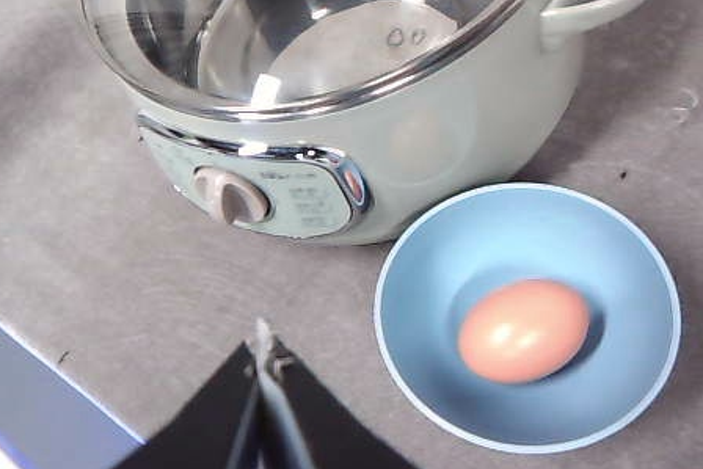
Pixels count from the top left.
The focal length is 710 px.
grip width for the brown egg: 1.7 inches
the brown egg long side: 2.4 inches
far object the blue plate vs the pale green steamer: The blue plate
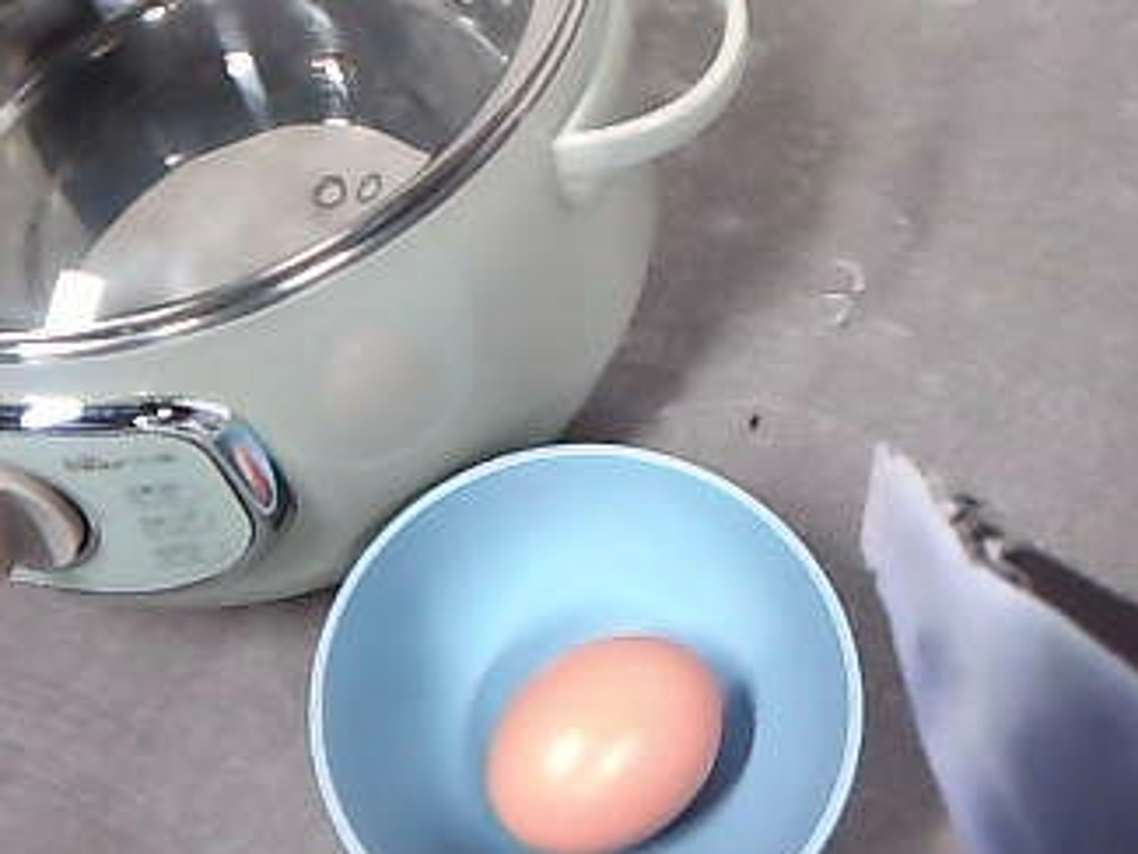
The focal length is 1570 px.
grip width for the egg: 2.3 inches
